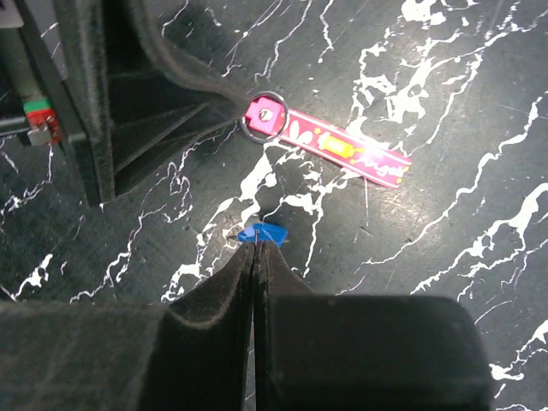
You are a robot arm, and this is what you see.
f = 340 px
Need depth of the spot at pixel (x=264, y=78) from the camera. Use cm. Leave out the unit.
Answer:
20.3
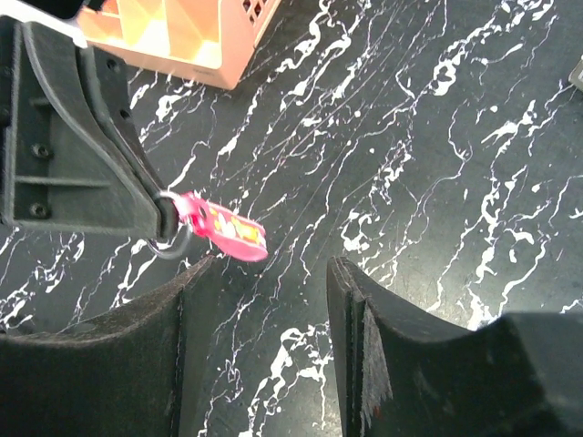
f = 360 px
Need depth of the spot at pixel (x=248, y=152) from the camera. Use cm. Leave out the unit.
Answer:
42.2
